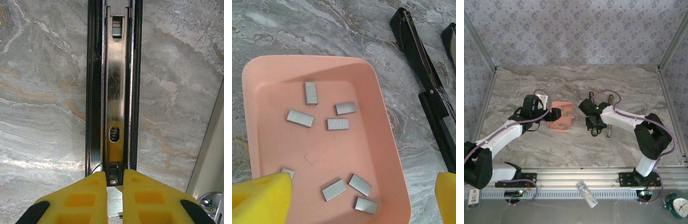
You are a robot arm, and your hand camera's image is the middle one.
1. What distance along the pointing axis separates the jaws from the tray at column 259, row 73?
Roughly 0.109 m.
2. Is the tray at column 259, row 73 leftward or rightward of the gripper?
Left.
